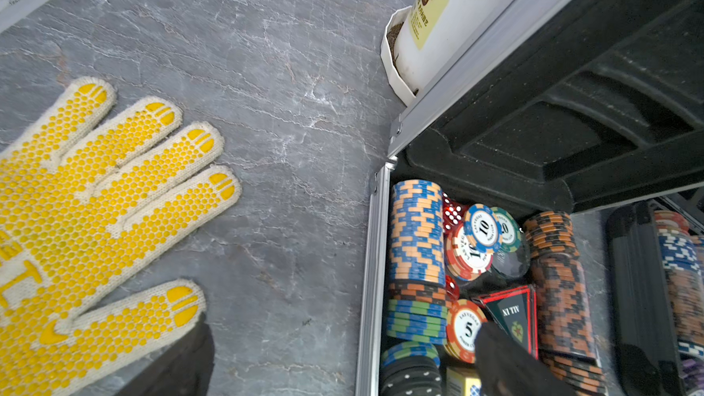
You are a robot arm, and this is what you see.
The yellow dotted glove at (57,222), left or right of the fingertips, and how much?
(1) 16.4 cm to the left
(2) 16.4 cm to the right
1
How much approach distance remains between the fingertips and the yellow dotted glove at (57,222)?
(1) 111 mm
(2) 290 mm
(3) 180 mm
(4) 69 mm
4
